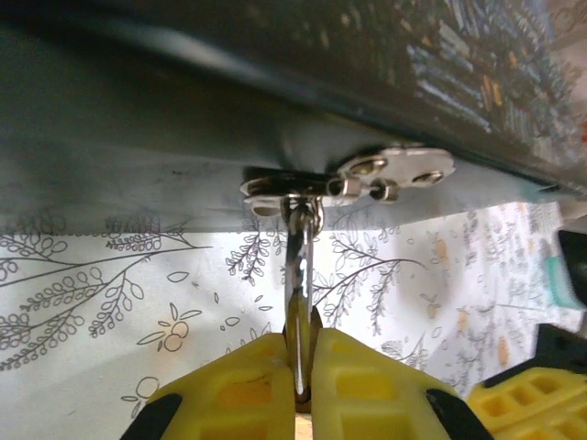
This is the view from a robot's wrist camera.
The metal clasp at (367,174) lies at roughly 2.3 inches from the camera.
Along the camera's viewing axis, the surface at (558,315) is 15.0 inches out.
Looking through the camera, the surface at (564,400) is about 5.5 inches away.
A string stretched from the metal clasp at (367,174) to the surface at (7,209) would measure 2.5 inches.
